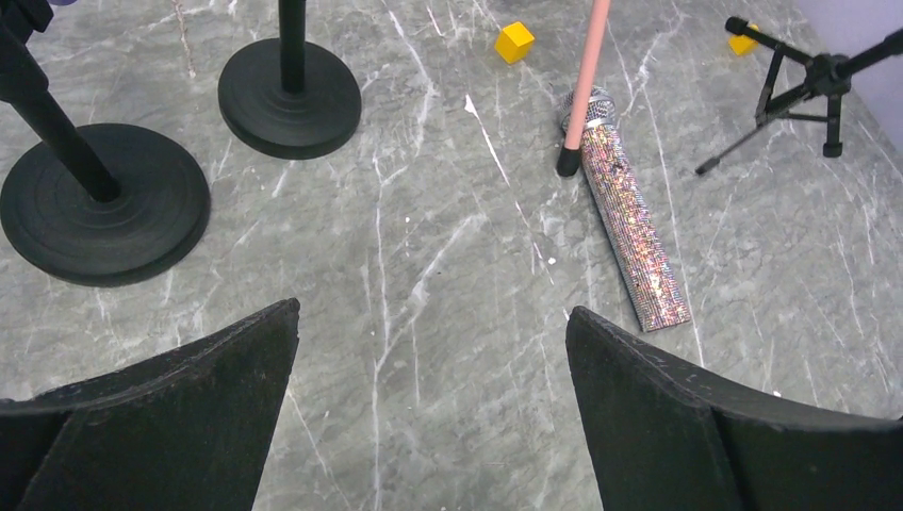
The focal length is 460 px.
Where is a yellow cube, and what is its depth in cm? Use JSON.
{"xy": [515, 37], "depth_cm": 44.3}
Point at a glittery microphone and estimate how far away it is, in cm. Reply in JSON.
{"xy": [656, 298], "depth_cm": 37.2}
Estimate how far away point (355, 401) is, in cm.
31.0
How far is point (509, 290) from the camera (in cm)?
37.4
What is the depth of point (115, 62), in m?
0.34
